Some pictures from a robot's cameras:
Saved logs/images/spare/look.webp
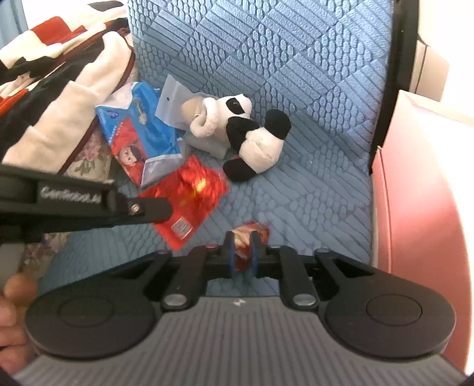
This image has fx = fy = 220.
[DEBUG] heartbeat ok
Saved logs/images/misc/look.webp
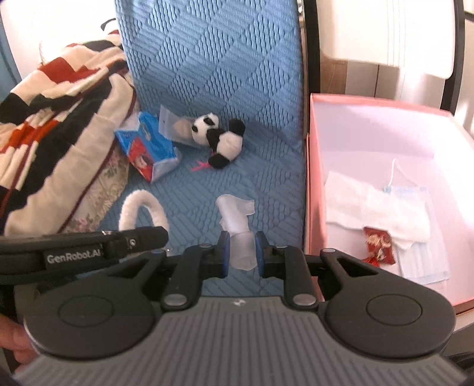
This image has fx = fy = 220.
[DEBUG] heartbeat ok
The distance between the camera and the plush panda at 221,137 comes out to 0.40 meters.
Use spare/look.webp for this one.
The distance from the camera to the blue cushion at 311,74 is 0.23 meters.
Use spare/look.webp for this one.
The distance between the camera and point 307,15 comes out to 0.18 meters.
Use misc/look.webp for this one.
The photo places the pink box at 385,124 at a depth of 0.33 meters.
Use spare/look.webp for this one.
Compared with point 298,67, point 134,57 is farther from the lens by 0.05 meters.
